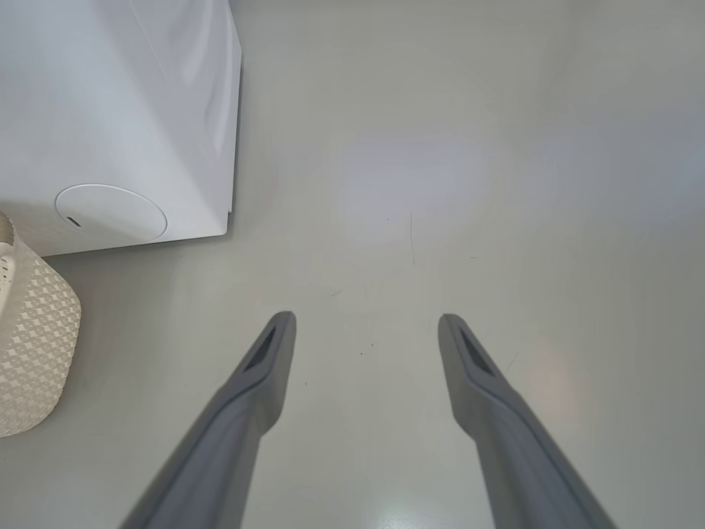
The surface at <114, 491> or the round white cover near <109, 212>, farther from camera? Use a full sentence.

In terms of distance to the camera, between the surface at <114, 491> and the round white cover near <109, 212> the larger belongs to the round white cover near <109, 212>.

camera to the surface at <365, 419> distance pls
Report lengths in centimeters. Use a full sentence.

In this image, the depth of the surface at <365, 419> is roughly 33.5 cm.

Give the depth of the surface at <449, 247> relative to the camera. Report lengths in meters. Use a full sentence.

The camera is separated from the surface at <449, 247> by 0.424 m.

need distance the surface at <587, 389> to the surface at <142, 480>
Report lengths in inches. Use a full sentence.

The surface at <587, 389> and the surface at <142, 480> sit about 16.6 in from each other.

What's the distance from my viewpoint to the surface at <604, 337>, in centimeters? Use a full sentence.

From the lens, the surface at <604, 337> is about 36.0 cm away.

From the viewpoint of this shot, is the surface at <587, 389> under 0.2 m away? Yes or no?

no

